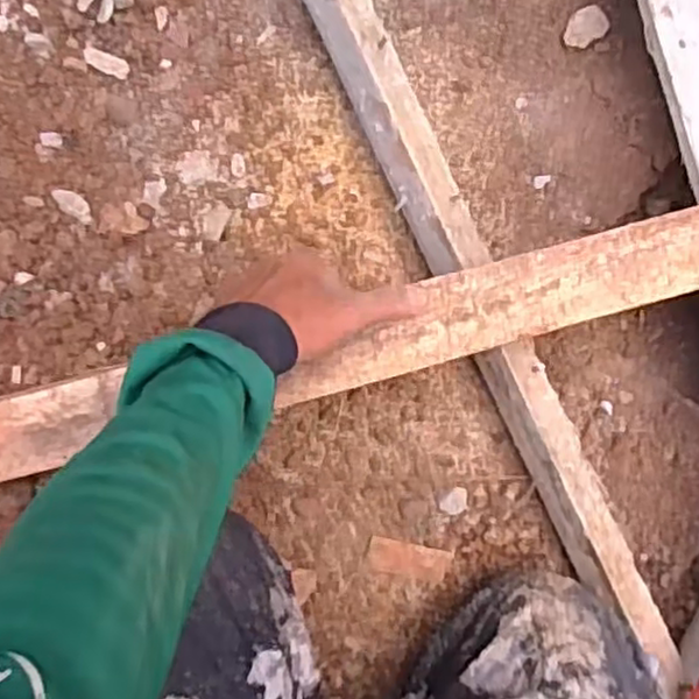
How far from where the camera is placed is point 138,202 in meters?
0.653

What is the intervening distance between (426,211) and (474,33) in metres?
0.172

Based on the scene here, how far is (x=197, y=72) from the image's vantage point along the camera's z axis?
663 mm

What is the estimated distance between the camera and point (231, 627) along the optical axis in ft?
1.587

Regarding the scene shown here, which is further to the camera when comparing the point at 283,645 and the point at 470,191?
the point at 470,191

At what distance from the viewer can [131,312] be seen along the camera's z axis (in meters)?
0.631

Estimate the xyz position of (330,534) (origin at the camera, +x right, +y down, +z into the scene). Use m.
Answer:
(-0.012, 0.143, 0.634)

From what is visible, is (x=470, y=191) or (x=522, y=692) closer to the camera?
(x=522, y=692)

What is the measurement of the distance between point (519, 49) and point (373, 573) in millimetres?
446

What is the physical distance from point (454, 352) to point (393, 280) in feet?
0.401

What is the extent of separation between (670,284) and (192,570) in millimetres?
369

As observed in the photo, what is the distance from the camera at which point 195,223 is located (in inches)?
25.75

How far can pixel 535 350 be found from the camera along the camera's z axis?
640 mm

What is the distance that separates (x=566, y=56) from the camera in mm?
651

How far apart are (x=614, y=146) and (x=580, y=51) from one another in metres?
0.083

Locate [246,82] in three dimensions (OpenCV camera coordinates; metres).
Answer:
(-0.082, -0.220, 0.660)

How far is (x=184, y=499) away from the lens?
0.379 meters

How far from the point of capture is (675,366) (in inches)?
27.35

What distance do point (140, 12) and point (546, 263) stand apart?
39.0cm

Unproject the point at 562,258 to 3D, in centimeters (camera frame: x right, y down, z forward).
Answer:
(15.0, -6.4, 54.7)
